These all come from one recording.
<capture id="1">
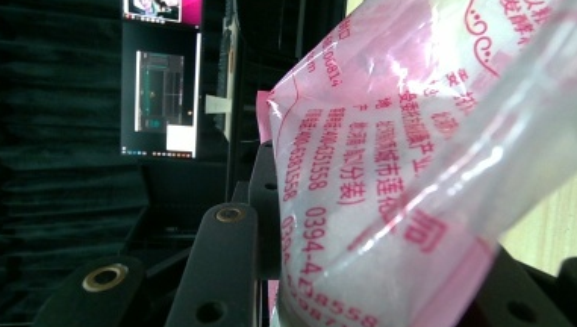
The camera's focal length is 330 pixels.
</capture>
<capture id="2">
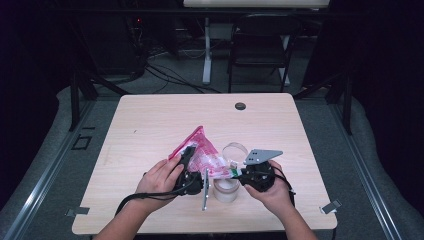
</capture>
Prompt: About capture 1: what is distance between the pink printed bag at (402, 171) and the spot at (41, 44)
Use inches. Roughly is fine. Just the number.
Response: 96

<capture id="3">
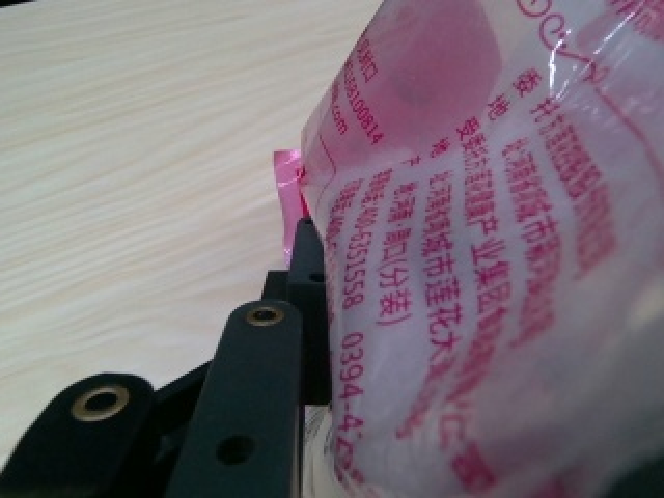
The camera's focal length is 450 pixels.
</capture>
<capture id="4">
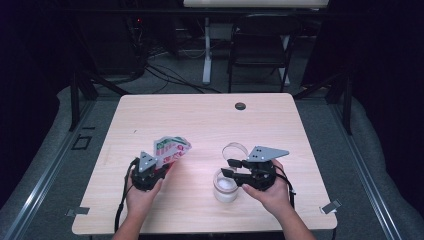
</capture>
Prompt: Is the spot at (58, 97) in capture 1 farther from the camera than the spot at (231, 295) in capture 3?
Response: Yes.

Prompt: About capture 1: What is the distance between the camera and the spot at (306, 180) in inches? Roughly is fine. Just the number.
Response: 3

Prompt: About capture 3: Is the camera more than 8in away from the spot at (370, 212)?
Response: No.

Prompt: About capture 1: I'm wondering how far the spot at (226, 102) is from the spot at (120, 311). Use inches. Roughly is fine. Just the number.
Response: 53

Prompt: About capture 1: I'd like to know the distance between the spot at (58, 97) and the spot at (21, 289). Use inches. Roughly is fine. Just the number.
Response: 48

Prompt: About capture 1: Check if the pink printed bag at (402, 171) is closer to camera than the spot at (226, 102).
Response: Yes.

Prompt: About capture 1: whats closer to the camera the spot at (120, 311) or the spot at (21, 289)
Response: spot at (120, 311)

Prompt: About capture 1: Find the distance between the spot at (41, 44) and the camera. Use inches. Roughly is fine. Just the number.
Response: 75

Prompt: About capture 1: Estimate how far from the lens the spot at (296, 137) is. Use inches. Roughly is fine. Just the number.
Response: 4

